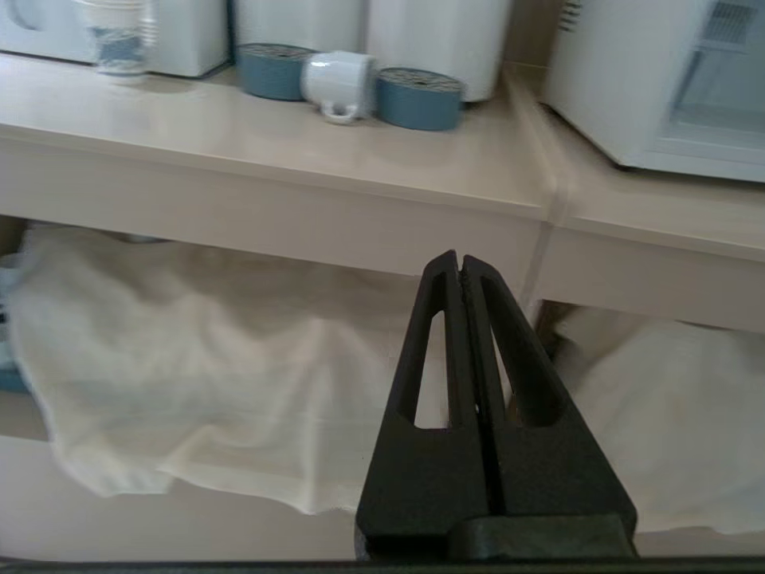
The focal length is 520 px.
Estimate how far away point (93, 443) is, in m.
0.770
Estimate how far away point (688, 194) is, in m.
0.601
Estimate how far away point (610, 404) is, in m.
0.759
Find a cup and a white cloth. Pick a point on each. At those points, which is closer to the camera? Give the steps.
Cup: pixel (338, 82), depth: about 62.0 cm
White cloth: pixel (745, 421), depth: about 76.0 cm
Comparison: 62.0 < 76.0
Closer to the camera: cup
